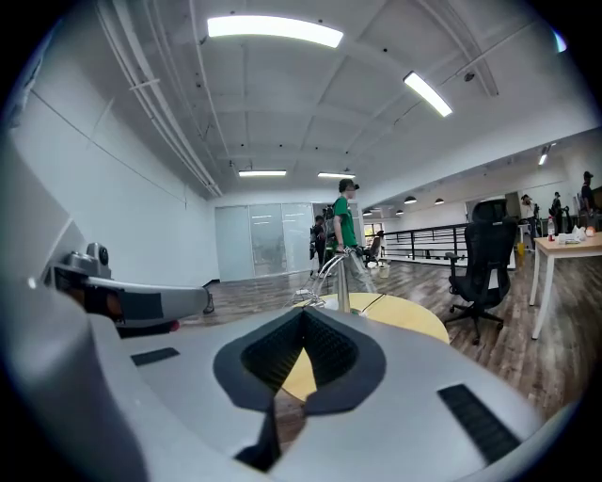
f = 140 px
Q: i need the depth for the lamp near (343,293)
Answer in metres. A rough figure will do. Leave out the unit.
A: 0.4
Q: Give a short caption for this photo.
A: Gripper's view of a large indoor workspace
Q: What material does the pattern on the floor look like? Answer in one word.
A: Wood
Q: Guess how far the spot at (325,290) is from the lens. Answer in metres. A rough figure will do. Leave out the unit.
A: 2.7
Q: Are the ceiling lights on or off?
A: Switched on
